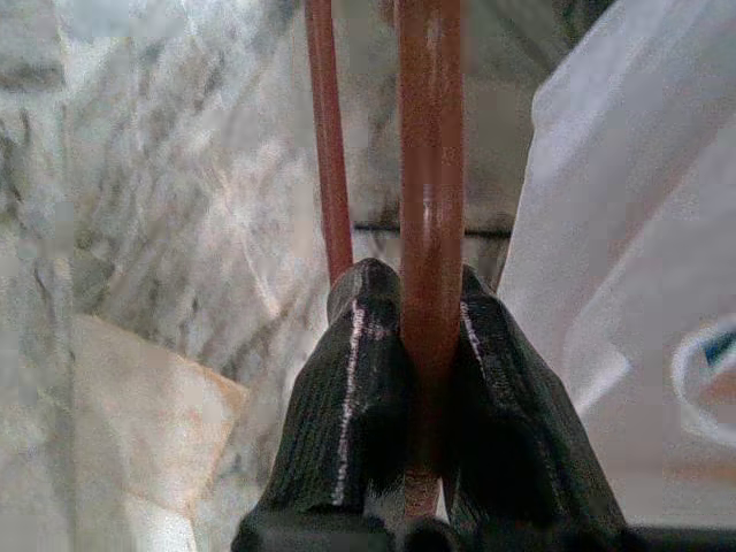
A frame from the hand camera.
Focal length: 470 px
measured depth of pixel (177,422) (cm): 75
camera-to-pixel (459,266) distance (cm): 6
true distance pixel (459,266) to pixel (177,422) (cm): 79
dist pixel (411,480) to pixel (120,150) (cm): 99
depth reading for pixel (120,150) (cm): 90
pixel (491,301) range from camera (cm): 7
